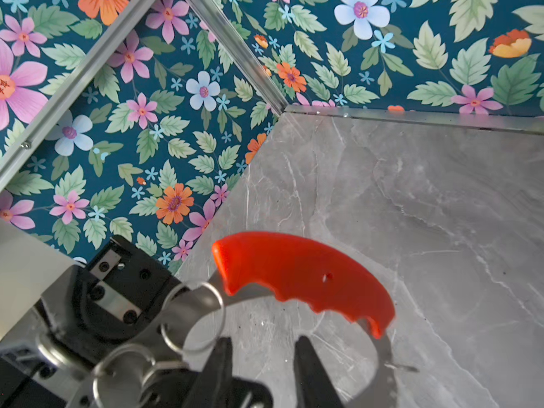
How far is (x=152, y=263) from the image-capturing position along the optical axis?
179 mm

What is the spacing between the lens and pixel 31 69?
48.2 cm

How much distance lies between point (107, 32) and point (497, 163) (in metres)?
0.677

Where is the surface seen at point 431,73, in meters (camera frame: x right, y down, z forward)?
(0.240, -0.187, 0.426)

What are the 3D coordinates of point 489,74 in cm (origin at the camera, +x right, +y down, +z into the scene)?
(28.6, -16.2, 37.3)

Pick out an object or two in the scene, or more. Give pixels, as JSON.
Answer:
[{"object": "black tag", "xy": [248, 405]}]

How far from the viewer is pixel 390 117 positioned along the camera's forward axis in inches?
20.83

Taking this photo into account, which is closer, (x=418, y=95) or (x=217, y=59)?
(x=418, y=95)

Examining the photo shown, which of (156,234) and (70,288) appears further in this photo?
(156,234)

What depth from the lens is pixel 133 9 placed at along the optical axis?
1.725 ft

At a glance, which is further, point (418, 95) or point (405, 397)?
point (418, 95)

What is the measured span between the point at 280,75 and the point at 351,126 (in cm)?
24.4

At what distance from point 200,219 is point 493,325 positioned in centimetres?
64.2

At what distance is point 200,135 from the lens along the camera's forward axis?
0.709 metres

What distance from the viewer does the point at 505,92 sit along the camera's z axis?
1.246 ft

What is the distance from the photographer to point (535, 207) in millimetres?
324

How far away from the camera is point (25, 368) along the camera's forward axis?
0.411ft

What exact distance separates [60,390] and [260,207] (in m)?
0.489
